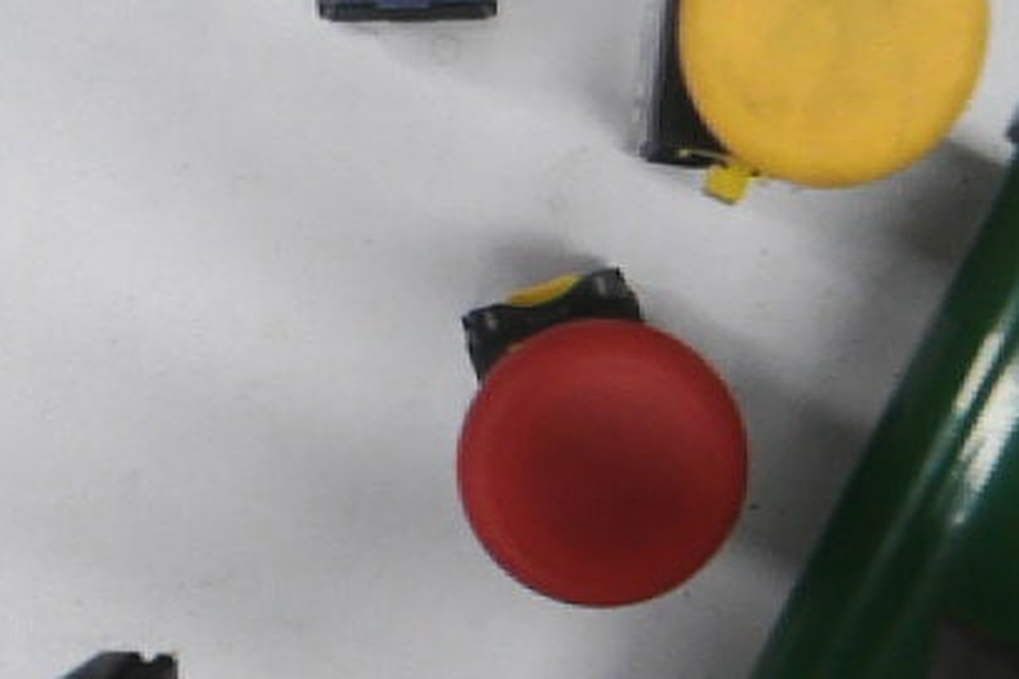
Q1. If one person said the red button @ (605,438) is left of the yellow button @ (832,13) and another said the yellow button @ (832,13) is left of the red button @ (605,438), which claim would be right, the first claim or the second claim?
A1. the first claim

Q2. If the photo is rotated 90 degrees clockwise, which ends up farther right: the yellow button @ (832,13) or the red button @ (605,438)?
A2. the yellow button

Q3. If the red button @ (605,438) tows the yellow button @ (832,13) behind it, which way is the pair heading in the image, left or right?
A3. left

